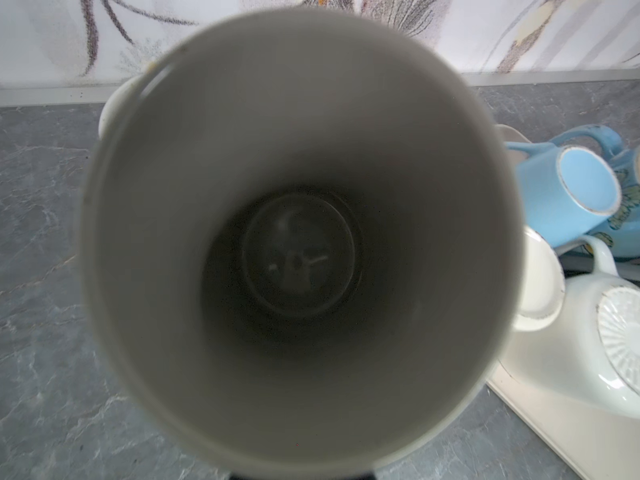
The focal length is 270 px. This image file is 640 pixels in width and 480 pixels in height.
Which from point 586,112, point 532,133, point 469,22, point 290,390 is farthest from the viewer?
point 586,112

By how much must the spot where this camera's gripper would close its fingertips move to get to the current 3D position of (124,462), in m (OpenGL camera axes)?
(-0.133, -0.098, -0.088)

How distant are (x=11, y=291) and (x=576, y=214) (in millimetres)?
431

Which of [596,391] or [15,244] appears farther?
[15,244]

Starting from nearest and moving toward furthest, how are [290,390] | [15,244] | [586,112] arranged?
[290,390]
[15,244]
[586,112]

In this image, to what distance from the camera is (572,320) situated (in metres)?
0.198

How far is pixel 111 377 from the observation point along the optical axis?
19.5cm

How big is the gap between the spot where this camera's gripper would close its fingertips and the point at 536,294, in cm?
18.6

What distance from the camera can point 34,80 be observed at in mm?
262

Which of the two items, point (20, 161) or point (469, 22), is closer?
point (20, 161)

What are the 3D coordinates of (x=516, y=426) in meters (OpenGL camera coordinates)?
(0.177, -0.158, -0.256)

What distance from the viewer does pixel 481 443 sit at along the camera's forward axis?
0.244 meters

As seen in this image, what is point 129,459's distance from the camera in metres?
0.184

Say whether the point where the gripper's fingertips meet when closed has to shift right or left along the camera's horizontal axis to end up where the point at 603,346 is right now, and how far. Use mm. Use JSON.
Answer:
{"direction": "right", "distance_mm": 189}

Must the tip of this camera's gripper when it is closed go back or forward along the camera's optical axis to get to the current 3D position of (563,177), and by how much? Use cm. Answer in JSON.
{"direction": "forward", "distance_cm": 11.4}

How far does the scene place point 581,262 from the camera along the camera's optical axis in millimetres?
241

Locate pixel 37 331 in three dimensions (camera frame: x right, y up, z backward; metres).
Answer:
(-0.217, -0.066, -0.192)

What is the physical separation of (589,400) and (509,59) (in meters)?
0.433

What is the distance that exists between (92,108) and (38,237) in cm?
13.1

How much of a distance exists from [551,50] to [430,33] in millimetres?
225

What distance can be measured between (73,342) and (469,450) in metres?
0.335

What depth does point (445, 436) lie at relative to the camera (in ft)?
0.785

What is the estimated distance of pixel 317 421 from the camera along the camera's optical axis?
0.188 ft

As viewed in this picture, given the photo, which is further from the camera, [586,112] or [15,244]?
[586,112]

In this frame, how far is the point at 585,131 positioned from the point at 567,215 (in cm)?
11.1

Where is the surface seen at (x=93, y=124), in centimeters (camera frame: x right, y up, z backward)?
(-22.5, 10.8, -25.1)

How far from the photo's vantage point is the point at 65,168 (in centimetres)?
23.3
